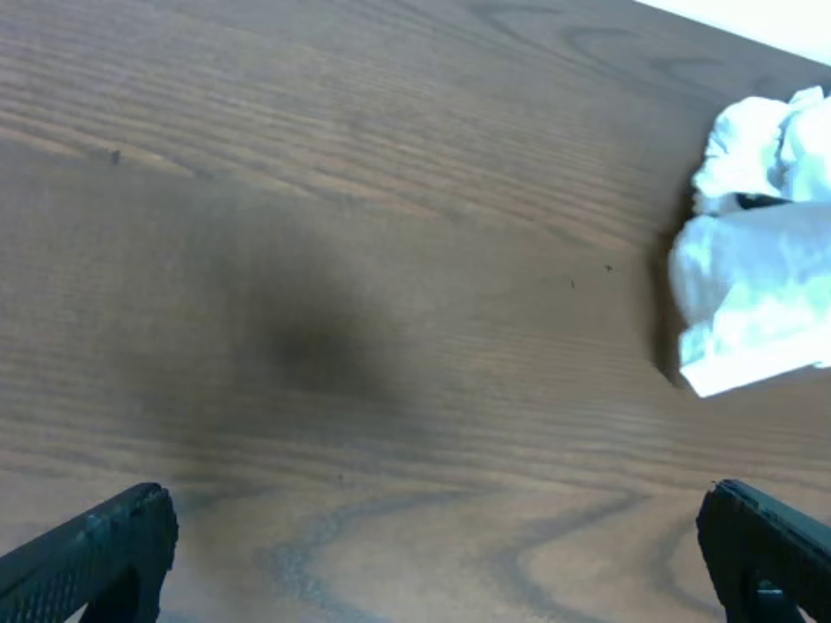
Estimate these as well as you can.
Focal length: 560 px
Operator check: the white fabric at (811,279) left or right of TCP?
right

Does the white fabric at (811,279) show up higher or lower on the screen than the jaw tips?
higher

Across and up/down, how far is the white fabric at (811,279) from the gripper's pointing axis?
right 22.1 centimetres, down 5.6 centimetres

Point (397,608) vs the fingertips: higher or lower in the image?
lower

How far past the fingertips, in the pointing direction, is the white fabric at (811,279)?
23.6 centimetres

